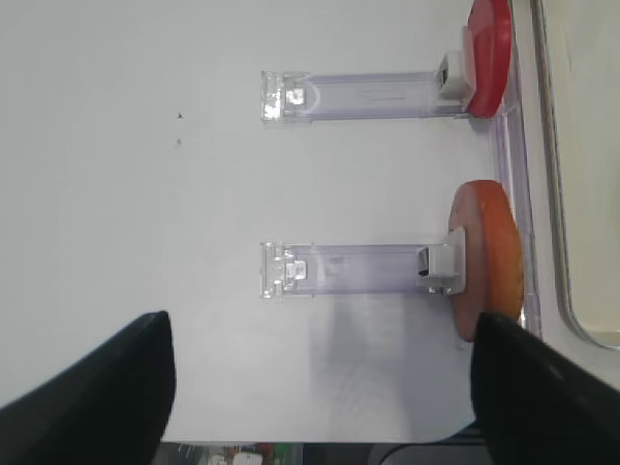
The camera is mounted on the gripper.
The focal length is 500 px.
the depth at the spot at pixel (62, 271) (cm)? 36cm.
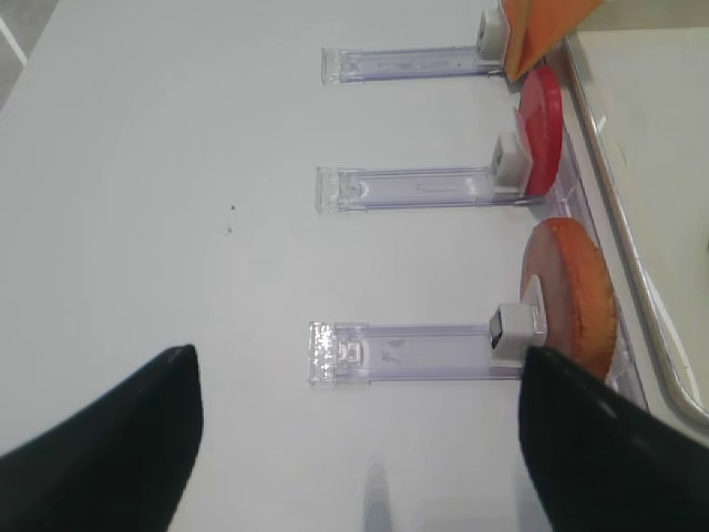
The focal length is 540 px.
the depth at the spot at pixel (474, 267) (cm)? 36cm.
